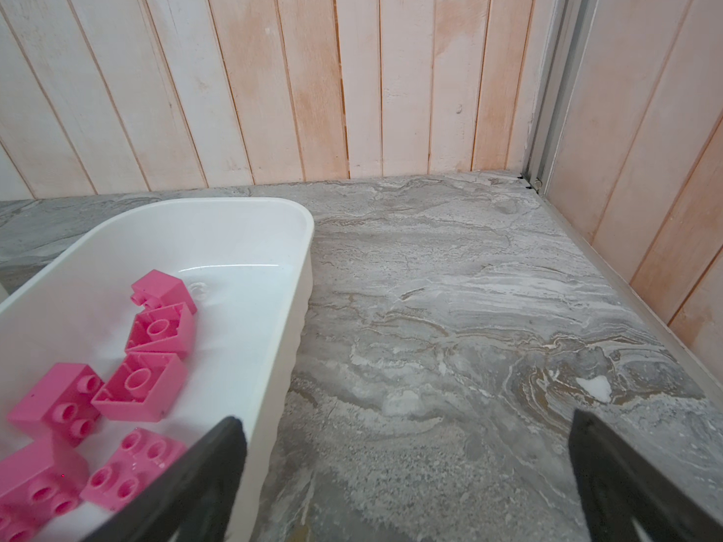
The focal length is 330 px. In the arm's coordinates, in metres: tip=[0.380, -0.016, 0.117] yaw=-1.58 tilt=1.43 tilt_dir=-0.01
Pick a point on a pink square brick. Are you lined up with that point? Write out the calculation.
Pink square brick: at (55, 407)
Spot straight below the gripper: below the image
Gap right in the image ≈ -0.183 m
Gap up in the image ≈ 0.052 m
Image right, in the arm's axes = (cos(yaw), sin(yaw)) = (cos(-1.58), sin(-1.58)) = (-0.009, -1.000)
Image up, in the arm's axes = (-sin(yaw), cos(yaw)) = (1.000, -0.009)
Move = gap right × image right + gap up × image up = -0.183 × (-0.009, -1.000) + 0.052 × (1.000, -0.009) = (0.054, 0.183) m
New position = tip + move = (0.380, -0.016) + (0.054, 0.183) = (0.434, 0.167) m
Length of the move = √(0.054² + 0.183²) = 0.191 m
Lined up (within 0.02 m)? 0.191 ≥ 0.02, so no
